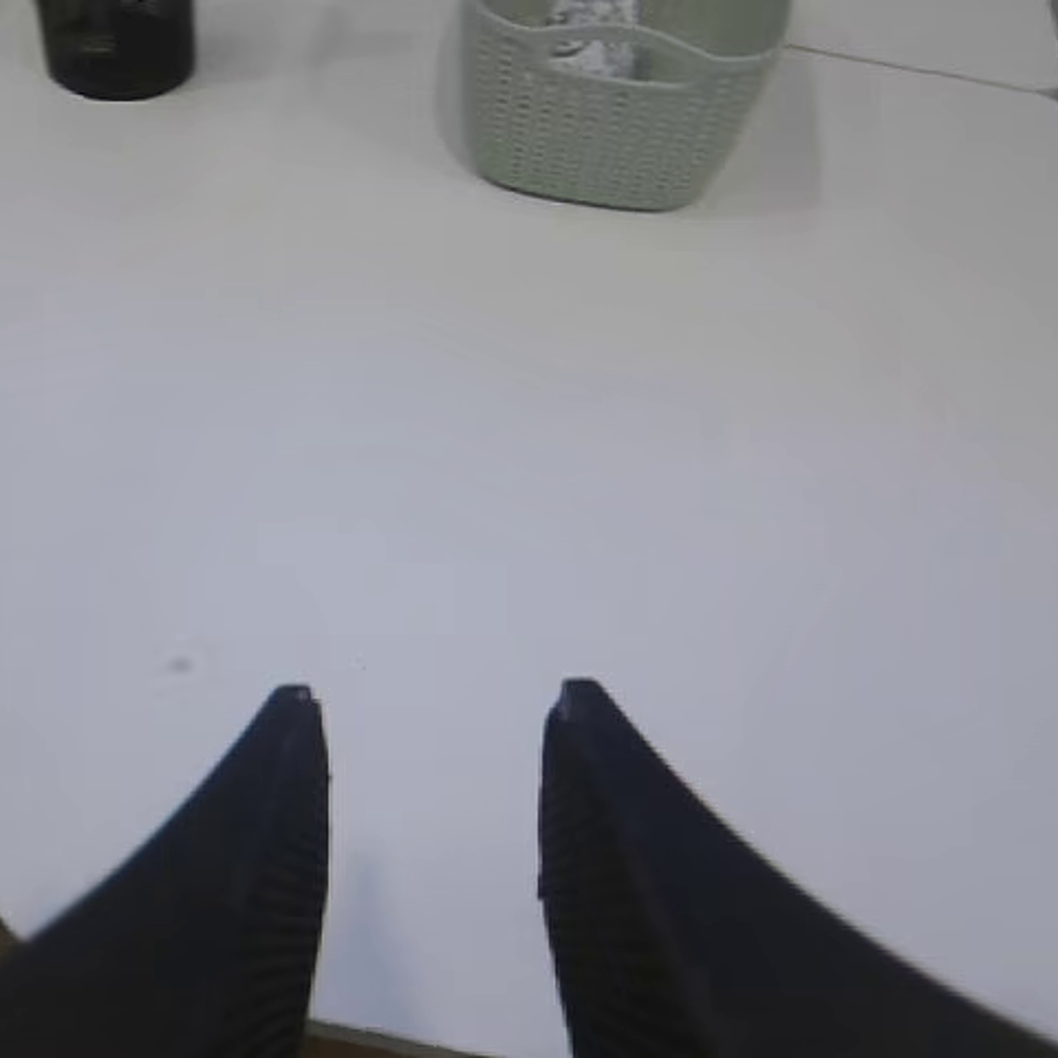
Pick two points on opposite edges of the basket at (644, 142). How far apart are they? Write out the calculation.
Physical size ≈ 13.2 cm
Edge pixels: (466, 105), (750, 105)
Apparent size = 750 − 466 = 284 px
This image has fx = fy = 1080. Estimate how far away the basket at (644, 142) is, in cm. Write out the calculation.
Depth = focal length × physical size / apparent size = 1080 × 13.2 / 284 = 50.2 cm
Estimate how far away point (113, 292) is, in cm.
48.2
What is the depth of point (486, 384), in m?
0.465
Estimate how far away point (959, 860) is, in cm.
34.9
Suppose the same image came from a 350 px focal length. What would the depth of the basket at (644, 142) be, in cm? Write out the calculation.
Depth = focal length × physical size / apparent size = 350 × 13.2 / 284 = 16.3 cm
